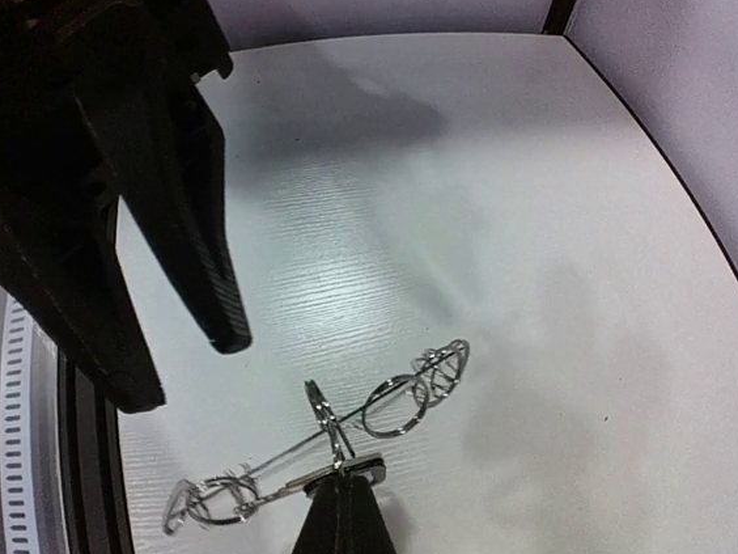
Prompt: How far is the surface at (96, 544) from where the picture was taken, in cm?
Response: about 26.3 centimetres

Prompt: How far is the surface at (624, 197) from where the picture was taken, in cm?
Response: about 48.4 centimetres

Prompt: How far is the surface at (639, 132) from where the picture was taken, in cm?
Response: about 55.4 centimetres

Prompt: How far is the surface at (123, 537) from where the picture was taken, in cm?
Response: about 27.1 centimetres

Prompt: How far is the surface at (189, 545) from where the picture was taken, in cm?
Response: about 27.7 centimetres

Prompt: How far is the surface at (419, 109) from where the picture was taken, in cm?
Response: about 52.0 centimetres

